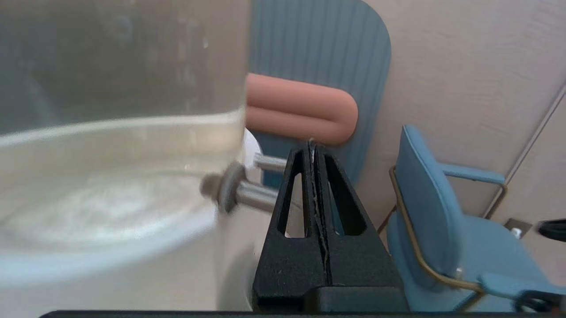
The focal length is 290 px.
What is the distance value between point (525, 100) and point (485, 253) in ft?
1.771

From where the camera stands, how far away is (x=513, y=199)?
1.147 metres

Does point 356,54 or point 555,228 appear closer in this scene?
point 555,228

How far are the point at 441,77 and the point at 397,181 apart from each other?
1.295 ft

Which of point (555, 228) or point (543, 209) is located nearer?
point (555, 228)

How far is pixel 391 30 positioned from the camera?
3.119 ft

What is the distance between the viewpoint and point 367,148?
1.175m

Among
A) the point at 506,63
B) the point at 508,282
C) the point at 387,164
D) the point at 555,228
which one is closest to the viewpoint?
the point at 555,228

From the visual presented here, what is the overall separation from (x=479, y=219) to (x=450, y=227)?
696 millimetres

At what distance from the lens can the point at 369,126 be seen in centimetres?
112.5

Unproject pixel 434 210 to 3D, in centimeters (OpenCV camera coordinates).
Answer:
(36.0, 11.3, 67.6)

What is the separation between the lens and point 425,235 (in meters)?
0.735

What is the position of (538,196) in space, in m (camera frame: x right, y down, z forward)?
(1.011, 0.132, 1.120)

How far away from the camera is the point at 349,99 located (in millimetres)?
1069

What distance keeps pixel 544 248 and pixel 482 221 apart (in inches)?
14.32

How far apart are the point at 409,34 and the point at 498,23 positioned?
25.7cm

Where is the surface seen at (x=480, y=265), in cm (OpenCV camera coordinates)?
(65.6, 33.8, 93.9)

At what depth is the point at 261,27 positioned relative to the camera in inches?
40.19

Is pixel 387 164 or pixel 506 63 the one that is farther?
pixel 387 164

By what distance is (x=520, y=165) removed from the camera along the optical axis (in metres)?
1.075

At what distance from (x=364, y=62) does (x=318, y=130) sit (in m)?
0.298

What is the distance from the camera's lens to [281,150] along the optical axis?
1.241m

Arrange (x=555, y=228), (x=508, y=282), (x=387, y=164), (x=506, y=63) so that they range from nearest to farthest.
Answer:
(x=555, y=228) < (x=508, y=282) < (x=506, y=63) < (x=387, y=164)
